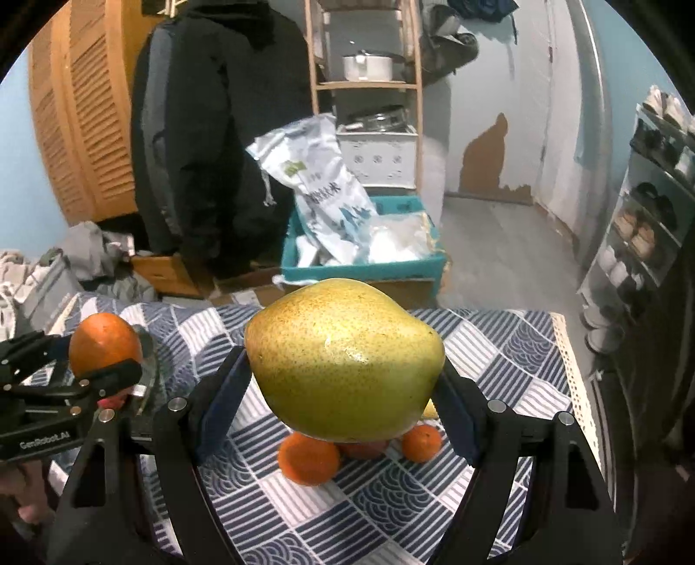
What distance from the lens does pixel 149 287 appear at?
37.06 inches

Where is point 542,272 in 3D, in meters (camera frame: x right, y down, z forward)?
(0.958, -0.040, 0.974)

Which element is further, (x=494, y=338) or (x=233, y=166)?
(x=233, y=166)

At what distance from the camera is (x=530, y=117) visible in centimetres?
105.7

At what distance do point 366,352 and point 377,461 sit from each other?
0.266 m

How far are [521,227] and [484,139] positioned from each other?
0.557m

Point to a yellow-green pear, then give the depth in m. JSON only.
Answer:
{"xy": [344, 359], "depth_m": 0.083}

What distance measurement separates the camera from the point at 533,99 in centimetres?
97.7

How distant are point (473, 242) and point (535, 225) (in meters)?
0.553

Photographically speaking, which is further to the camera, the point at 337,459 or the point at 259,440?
the point at 259,440

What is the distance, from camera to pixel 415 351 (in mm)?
89

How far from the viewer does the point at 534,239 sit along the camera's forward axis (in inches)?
45.67

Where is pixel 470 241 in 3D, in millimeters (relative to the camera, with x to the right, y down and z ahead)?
(651, -192, 1181)

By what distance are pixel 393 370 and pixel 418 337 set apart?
0.016 meters

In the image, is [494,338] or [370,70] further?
[370,70]

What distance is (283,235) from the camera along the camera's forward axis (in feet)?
2.340

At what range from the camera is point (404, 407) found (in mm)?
87

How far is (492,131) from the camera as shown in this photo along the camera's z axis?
119.8 cm
